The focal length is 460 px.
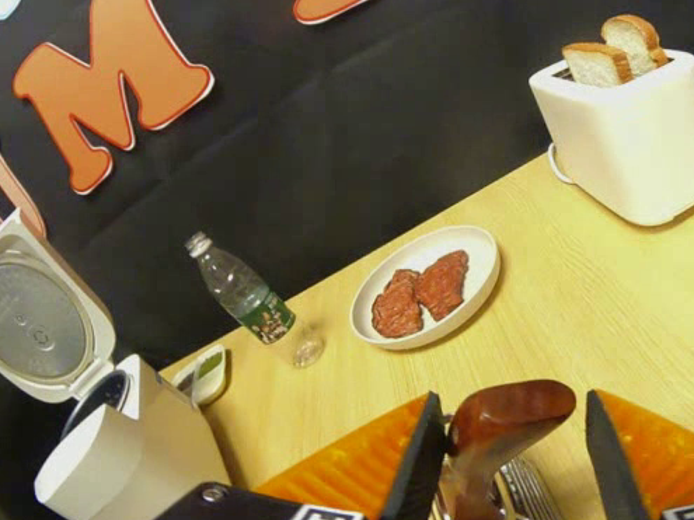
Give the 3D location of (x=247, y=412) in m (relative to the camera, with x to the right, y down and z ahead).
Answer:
(-0.152, 0.236, 0.585)

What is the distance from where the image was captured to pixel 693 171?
30.6 centimetres

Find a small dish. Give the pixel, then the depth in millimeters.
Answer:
(203, 373), 742 millimeters

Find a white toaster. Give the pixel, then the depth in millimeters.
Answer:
(638,132), 298 millimeters

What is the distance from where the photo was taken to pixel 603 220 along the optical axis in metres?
0.426

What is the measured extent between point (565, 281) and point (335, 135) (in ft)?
1.436

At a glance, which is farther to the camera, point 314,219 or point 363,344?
point 314,219

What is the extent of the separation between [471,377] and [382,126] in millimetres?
457

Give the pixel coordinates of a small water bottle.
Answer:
(241,292)

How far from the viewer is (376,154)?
2.270 feet

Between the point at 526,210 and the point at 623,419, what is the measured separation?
0.474 meters

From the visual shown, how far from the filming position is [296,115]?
0.664 m

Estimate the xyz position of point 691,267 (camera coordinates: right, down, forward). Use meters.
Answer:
(0.285, 0.016, 0.298)

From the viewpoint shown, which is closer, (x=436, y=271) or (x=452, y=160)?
(x=436, y=271)

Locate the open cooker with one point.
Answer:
(133, 450)

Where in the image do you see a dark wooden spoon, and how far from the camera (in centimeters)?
[498,436], 12.3 centimeters

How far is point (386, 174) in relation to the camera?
70.9 cm

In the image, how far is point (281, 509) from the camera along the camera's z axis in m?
0.088

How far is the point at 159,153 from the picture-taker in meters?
0.704

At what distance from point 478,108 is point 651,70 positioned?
1.208 ft

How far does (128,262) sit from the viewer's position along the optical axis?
823 millimetres

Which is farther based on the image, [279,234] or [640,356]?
[279,234]
